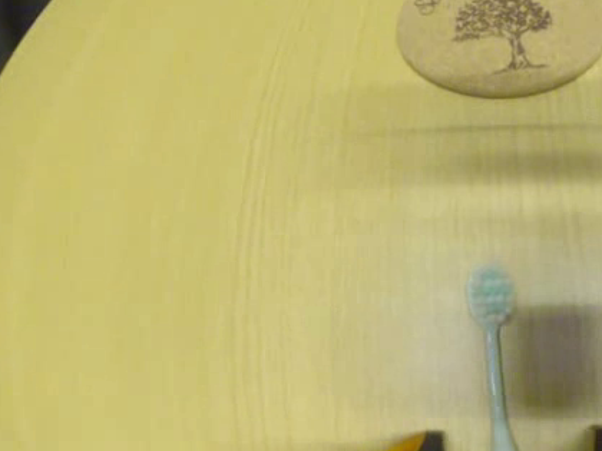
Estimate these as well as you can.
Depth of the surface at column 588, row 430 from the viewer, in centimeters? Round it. 11cm.
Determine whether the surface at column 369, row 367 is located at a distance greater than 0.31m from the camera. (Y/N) N.
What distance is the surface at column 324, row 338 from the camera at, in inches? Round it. 6in.
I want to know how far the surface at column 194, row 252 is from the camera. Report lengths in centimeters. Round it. 20cm.
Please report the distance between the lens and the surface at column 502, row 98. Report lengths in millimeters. 161mm.
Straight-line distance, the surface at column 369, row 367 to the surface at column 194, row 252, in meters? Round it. 0.10m.
